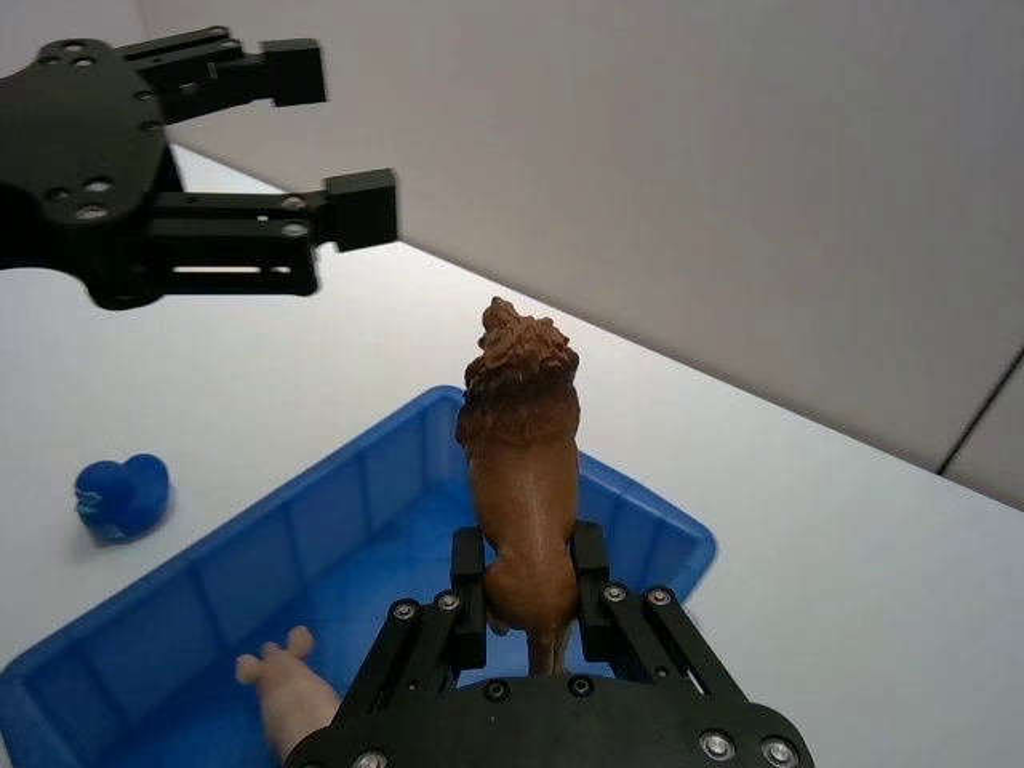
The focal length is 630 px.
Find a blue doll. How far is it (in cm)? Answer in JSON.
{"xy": [122, 495], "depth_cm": 33.6}
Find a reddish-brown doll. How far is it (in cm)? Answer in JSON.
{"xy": [522, 432], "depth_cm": 16.5}
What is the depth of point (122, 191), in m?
0.142
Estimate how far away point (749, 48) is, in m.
0.396
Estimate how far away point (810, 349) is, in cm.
45.9
